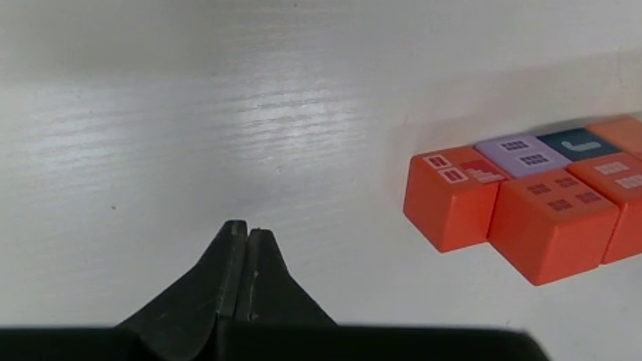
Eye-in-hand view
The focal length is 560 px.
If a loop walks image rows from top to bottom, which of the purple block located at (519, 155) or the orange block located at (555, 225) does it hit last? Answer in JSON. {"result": "the orange block"}
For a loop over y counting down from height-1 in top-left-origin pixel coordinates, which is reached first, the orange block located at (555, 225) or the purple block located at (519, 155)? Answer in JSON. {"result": "the orange block"}
